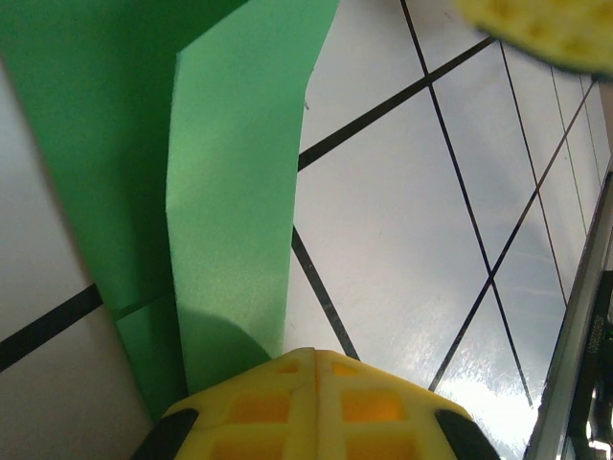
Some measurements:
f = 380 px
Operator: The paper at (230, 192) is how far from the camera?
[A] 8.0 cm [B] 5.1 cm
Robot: A
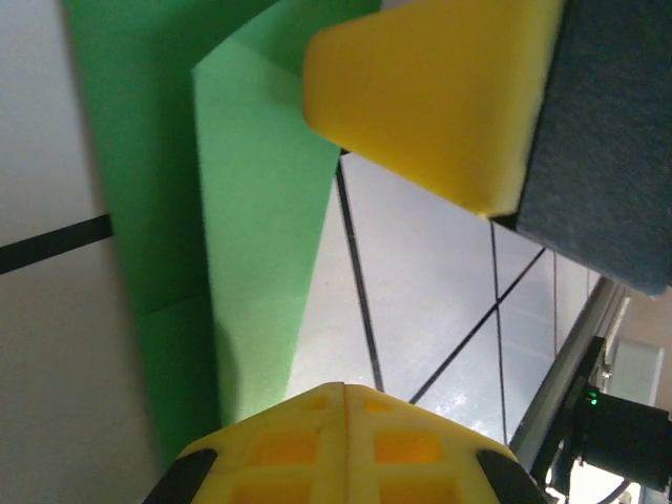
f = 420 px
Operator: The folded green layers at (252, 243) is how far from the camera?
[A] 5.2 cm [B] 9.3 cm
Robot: B
